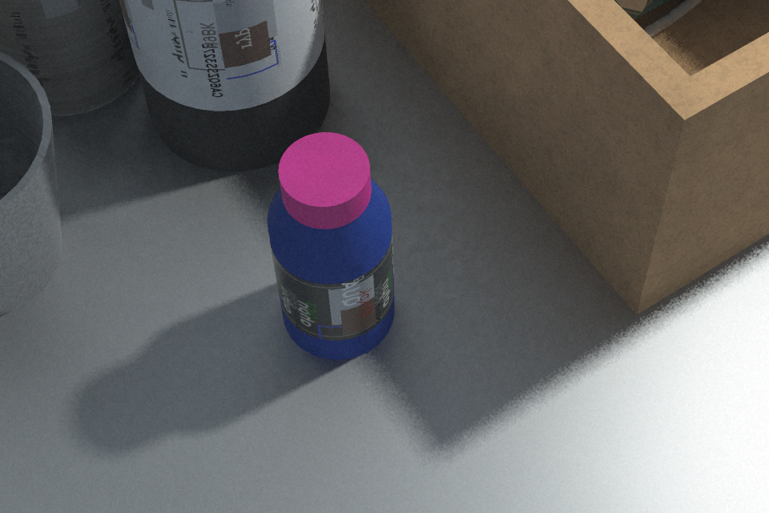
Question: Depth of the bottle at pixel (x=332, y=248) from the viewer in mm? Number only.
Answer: 481

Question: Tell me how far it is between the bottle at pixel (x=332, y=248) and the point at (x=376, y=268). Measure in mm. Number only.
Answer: 23

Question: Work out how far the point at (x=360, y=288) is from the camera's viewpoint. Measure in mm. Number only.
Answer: 501

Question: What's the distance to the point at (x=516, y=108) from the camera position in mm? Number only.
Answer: 550

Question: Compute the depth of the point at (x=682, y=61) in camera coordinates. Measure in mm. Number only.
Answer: 608

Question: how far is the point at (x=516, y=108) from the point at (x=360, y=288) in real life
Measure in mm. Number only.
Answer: 102

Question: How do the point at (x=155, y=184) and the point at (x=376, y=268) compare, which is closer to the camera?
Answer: point at (x=376, y=268)

